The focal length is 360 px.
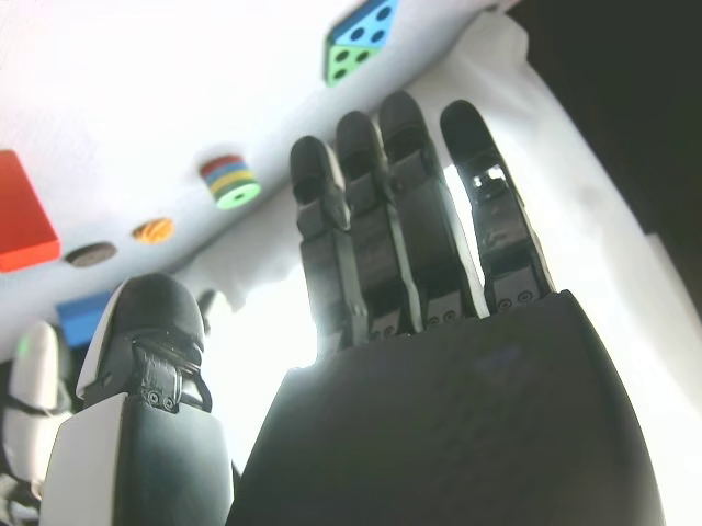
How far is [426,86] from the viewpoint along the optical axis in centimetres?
38.6

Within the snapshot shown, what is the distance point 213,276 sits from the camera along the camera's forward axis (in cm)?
53.4

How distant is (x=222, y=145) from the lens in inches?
12.20

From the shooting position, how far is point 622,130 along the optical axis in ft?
1.15

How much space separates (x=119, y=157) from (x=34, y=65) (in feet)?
0.32

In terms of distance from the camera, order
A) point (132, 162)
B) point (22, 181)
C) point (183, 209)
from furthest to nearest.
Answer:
point (183, 209), point (132, 162), point (22, 181)

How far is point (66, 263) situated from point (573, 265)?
0.50 m

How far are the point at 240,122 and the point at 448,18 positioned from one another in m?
0.20

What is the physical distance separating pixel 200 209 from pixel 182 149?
13.7 cm

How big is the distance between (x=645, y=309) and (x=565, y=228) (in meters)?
0.11

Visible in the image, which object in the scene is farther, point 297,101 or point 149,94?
point 297,101

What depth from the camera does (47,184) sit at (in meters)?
0.24

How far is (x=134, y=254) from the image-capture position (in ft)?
1.41

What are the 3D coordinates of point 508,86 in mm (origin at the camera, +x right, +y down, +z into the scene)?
(130, -189, 352)

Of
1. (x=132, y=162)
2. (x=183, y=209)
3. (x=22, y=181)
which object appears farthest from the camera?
(x=183, y=209)

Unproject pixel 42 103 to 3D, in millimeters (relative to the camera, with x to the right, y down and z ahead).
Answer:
(-171, -91, 180)

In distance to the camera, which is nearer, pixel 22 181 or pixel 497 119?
pixel 22 181

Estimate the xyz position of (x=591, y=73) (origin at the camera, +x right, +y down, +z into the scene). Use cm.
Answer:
(21.1, -20.1, 34.8)

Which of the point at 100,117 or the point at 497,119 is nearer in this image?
the point at 100,117

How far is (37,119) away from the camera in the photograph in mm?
188

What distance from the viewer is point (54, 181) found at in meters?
0.24

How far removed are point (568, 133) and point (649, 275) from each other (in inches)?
6.26

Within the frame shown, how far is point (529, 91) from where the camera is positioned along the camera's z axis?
0.35 meters
